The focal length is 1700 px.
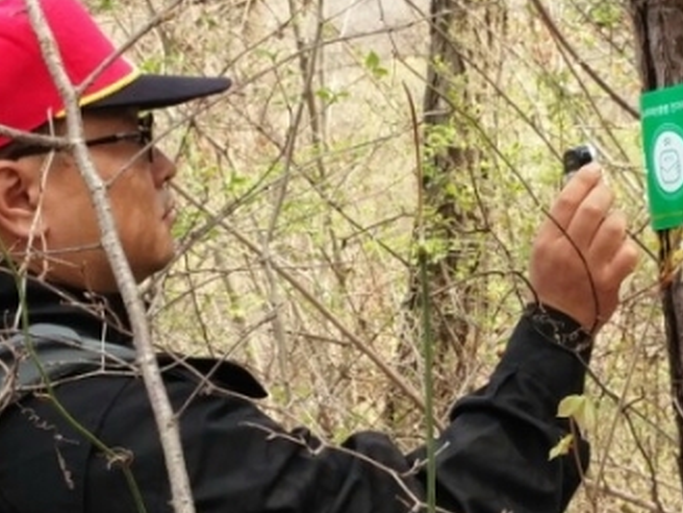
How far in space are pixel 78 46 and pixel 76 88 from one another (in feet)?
0.66

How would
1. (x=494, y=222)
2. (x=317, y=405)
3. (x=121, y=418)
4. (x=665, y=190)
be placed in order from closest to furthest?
(x=121, y=418), (x=665, y=190), (x=317, y=405), (x=494, y=222)

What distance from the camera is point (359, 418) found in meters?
4.15

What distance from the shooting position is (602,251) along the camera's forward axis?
87.1 inches

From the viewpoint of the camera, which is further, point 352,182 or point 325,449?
point 352,182

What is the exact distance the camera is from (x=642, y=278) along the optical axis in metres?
4.58

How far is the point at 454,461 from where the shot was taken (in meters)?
2.11

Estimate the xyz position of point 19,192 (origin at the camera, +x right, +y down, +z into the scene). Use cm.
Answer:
(-44, -9, 238)

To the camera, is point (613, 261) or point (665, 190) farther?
point (665, 190)

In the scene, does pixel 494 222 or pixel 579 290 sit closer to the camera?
pixel 579 290

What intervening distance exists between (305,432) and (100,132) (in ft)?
1.90

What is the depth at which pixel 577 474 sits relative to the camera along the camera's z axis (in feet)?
7.23

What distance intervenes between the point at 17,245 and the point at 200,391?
39cm

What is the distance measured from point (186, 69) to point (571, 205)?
327 centimetres

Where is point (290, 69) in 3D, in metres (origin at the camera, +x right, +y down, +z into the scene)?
(-0.16, -0.60, 5.48)

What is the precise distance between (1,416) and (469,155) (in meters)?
3.42

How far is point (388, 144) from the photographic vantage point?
19.8ft

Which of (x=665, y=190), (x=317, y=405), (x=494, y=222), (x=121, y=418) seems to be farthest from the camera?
(x=494, y=222)

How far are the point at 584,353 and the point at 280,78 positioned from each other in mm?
2996

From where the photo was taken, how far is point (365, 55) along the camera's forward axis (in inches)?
216

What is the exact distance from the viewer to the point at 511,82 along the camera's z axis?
226 inches

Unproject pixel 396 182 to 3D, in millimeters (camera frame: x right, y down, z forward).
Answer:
(181, -241, 5561)

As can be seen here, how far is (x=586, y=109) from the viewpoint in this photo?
514cm
